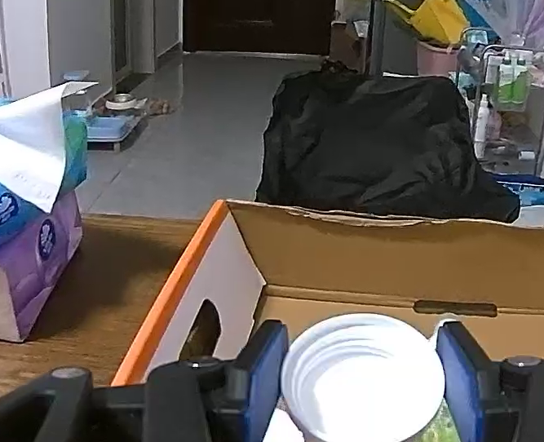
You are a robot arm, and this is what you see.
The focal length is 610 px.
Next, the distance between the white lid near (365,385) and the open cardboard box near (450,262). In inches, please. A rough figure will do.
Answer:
11
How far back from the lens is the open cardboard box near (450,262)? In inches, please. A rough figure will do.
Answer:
15
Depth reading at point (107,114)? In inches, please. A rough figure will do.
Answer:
111
